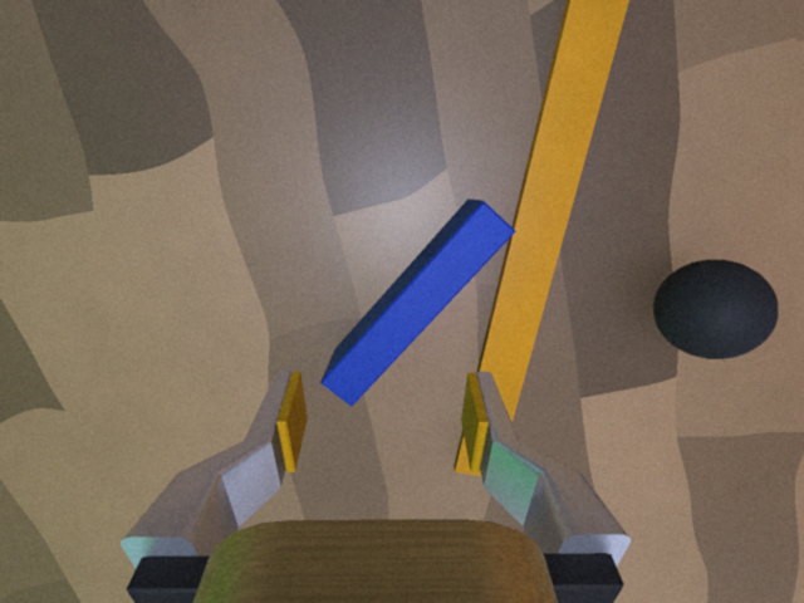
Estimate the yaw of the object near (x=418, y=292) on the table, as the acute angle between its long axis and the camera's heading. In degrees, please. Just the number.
40
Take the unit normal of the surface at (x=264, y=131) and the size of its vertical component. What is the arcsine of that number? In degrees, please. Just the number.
90
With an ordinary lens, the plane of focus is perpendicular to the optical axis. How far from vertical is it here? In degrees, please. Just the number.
75
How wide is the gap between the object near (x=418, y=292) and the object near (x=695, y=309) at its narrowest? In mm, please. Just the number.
70
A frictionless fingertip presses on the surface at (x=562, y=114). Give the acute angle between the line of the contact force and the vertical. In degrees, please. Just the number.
0
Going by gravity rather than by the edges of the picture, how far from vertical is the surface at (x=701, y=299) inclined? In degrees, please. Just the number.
39
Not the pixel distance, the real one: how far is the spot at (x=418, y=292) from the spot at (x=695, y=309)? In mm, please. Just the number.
103
